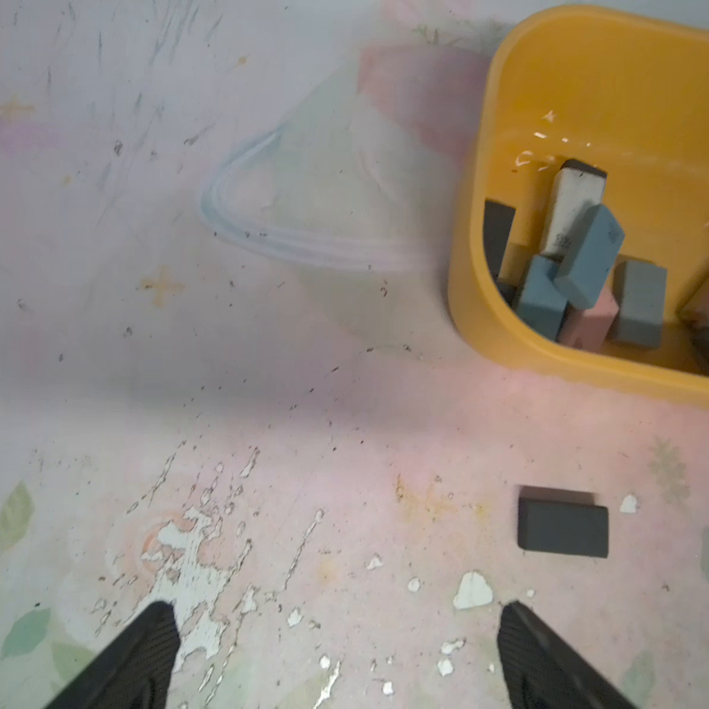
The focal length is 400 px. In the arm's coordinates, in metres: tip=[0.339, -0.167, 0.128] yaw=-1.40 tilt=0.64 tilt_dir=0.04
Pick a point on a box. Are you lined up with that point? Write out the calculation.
Box: pixel (704, 123)
Spot straight below the gripper: (321, 512)
Offset right in the picture ≈ 0.213 m
Offset up in the picture ≈ 0.198 m
Picture right, in the arm's axes = (cos(yaw), sin(yaw)) = (cos(-1.40), sin(-1.40)) = (0.170, -0.985)
Picture up, in the arm's axes = (-sin(yaw), cos(yaw)) = (0.985, 0.170)
Move = offset right × picture right + offset up × picture up = 0.213 × (0.170, -0.985) + 0.198 × (0.985, 0.170) = (0.231, -0.176) m
New position = tip + move = (0.339, -0.167) + (0.231, -0.176) = (0.570, -0.343) m
Length of the move = √(0.231² + (-0.176)²) = 0.290 m
Lined up (within 0.02 m)? 0.290 ≥ 0.02, so no
